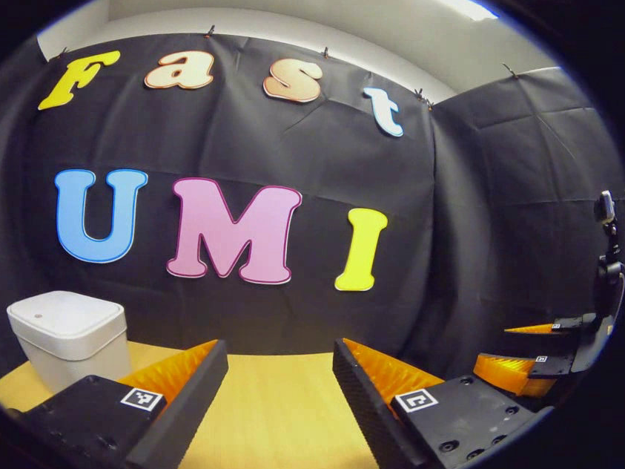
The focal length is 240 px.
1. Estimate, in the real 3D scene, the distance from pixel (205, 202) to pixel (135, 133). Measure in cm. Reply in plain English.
The straight-line distance between pixel (205, 202) and pixel (135, 133) is 35.3cm.
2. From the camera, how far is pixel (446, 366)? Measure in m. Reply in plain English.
Pixel (446, 366) sits 0.680m from the camera.
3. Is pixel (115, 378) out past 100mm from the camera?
yes
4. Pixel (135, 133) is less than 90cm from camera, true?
yes
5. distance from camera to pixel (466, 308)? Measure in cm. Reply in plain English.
Seen from the camera, pixel (466, 308) lies at a depth of 67.7cm.
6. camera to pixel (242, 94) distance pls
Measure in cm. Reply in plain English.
In camera coordinates, pixel (242, 94) has a depth of 61.7cm.
